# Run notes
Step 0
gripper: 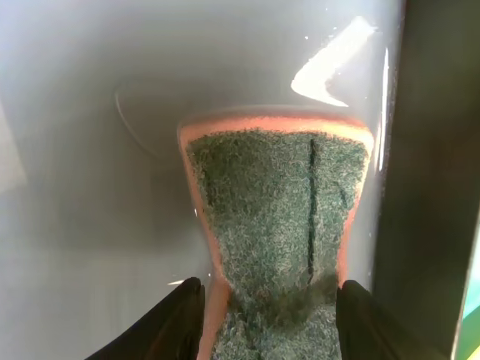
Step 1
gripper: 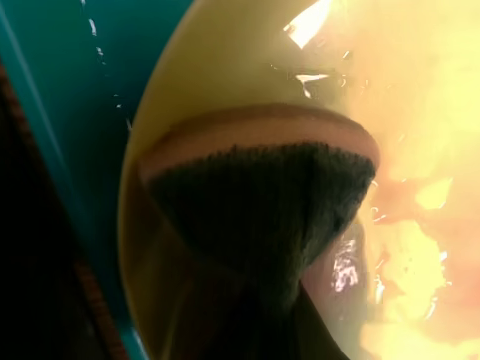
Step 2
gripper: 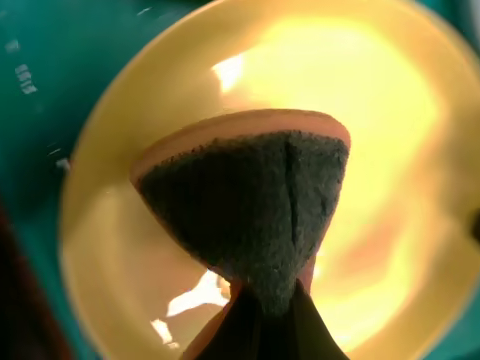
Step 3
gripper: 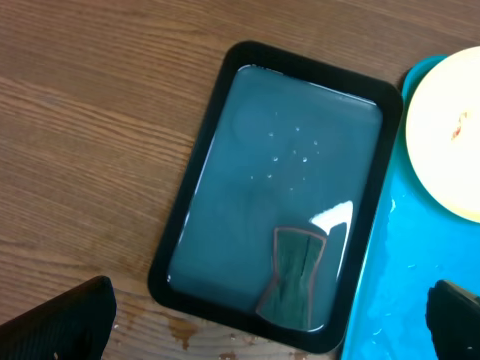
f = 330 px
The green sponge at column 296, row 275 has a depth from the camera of 327 mm.
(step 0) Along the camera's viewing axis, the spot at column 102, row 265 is 111 mm out.
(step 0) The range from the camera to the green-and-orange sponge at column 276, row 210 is 81 mm.
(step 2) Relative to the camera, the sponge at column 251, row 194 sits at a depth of 71 mm.
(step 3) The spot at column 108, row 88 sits 376 mm from the camera.
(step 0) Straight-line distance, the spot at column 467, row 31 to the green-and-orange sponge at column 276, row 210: 62 mm.
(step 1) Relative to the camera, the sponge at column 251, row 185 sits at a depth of 73 mm.
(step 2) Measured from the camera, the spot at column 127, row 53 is 120 mm away.
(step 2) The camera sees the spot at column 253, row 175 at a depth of 70 mm.
